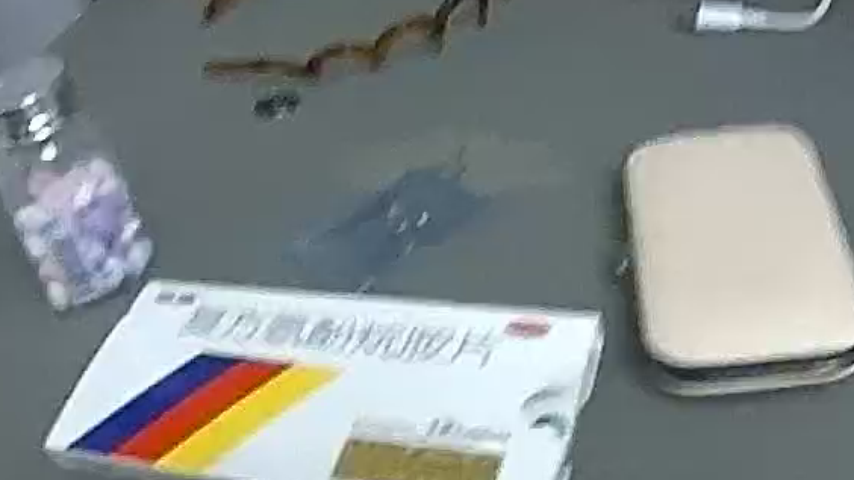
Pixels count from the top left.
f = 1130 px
With x increasing rightward in the image, would sorting the list [the beige pouch, the jar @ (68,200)] by descending x leave it unchanged? -> Yes
If you rotated the image a full 360 degrees, which side of the beige pouch would the jar be on, right or left? -> Left
With pixel rows counted downward from the top edge, which has the larger row number, the jar or the beige pouch? -> The beige pouch
Calling sorted(objects, key=lambda o: o.y) on pixel coordinates with y pointing down, which is last, the jar or the beige pouch? -> The beige pouch
